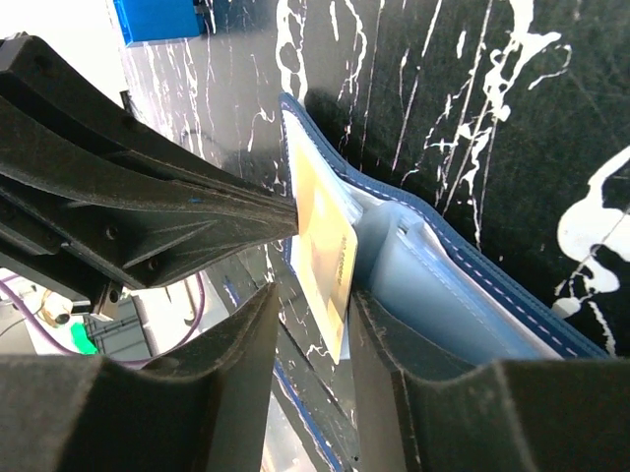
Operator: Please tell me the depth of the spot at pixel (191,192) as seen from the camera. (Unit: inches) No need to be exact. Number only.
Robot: 6
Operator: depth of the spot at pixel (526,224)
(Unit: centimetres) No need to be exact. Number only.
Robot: 9
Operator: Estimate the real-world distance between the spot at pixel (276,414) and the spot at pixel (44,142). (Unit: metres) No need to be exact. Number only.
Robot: 0.36
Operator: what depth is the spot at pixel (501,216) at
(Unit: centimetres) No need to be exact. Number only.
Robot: 9
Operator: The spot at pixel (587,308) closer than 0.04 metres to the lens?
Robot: Nope
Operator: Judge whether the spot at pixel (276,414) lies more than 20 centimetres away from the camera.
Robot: Yep
